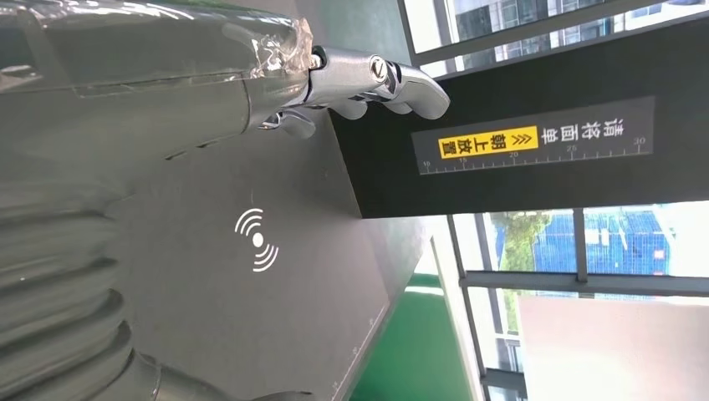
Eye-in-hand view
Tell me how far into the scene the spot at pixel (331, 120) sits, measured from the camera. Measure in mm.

407 mm.

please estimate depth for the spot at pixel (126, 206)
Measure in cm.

19 cm.

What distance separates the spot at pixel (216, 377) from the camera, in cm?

24 cm.

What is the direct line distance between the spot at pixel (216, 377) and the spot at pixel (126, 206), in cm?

13 cm.

